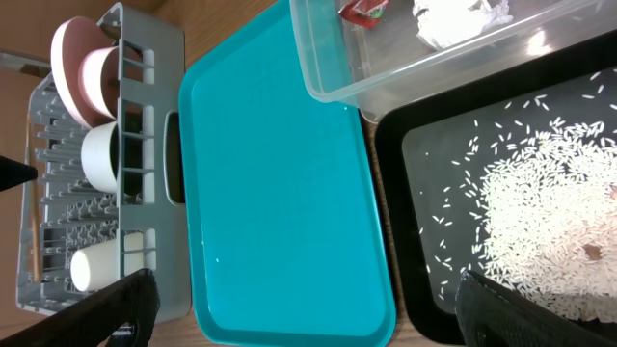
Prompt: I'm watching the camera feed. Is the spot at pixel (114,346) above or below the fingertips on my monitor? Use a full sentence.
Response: The spot at pixel (114,346) appears below the fingertips in the frame.

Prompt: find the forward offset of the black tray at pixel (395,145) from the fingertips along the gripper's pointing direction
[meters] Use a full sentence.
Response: Projected onto the approach axis, the distance from the fingertips to the black tray at pixel (395,145) comes to 0.206 m.

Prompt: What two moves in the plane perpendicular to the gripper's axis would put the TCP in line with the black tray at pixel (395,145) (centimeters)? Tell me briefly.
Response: It's 8.3 cm right and 2.7 cm down.

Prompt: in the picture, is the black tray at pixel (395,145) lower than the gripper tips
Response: No.

